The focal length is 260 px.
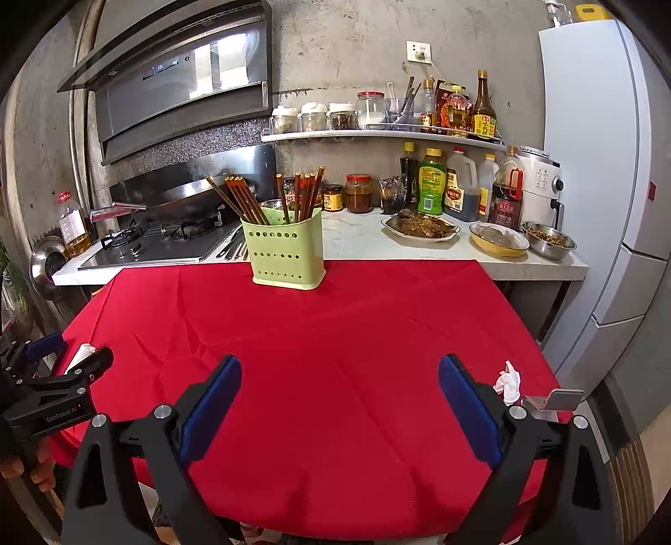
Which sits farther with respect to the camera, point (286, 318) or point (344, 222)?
point (344, 222)

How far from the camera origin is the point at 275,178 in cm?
88.7

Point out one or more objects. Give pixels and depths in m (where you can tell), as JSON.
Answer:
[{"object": "red tablecloth", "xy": [336, 344], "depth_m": 0.365}, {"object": "fridge", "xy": [596, 189]}, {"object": "light green perforated utensil holder", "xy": [286, 253], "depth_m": 0.451}]

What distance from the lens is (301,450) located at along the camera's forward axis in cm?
23.2

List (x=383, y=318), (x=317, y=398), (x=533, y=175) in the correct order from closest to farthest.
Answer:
(x=317, y=398) < (x=383, y=318) < (x=533, y=175)

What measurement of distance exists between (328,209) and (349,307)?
0.559m

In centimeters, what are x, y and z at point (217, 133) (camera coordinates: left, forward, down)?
(46.3, 77.8, -58.4)

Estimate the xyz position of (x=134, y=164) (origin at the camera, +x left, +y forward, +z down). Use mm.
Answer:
(939, 809, -564)

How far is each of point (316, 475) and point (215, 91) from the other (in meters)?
1.065

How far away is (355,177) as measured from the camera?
808 millimetres

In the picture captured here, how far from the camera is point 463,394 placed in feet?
0.277

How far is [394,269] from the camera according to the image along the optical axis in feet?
1.748

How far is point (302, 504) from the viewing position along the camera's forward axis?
0.180 metres

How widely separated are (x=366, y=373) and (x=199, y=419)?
272 millimetres

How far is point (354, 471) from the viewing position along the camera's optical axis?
0.693 ft

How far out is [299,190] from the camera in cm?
35.3

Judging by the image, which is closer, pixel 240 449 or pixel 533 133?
pixel 240 449

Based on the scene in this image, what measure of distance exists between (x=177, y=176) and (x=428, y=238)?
100.1 cm
